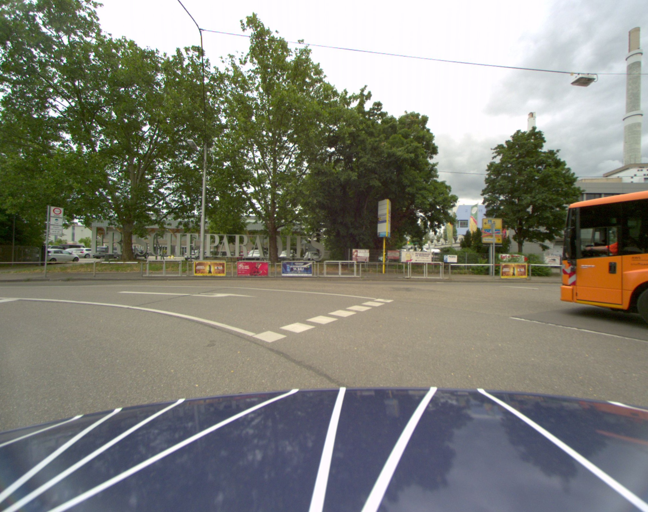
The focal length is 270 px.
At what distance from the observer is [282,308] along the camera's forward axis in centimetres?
766

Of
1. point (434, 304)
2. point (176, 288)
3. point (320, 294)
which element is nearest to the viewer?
point (434, 304)

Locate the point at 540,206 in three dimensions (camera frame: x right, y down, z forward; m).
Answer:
(15.31, -3.46, 17.67)

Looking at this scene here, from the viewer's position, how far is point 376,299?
29.2 feet

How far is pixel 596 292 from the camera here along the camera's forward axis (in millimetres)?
5660

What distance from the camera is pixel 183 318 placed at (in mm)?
6624

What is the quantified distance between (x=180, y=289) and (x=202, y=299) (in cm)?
326

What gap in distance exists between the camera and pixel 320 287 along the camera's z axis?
12.3 meters

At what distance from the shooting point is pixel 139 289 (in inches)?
457

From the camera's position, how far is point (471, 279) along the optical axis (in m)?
15.9

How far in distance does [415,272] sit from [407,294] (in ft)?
30.0

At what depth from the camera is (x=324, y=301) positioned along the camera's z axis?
28.3ft

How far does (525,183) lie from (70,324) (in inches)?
1120

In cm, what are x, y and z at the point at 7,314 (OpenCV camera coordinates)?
(-779, 144, 734)

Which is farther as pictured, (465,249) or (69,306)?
(465,249)

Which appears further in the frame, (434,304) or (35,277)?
(35,277)

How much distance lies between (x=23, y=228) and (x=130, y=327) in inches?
1367

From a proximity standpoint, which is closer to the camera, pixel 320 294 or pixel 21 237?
pixel 320 294

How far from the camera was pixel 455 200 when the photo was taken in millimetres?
17979

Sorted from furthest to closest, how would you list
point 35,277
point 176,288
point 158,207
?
point 158,207
point 35,277
point 176,288

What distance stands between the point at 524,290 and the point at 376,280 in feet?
23.8

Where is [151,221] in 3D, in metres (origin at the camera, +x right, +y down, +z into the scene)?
(-16.19, -3.29, 26.97)

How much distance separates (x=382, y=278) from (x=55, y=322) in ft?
45.4
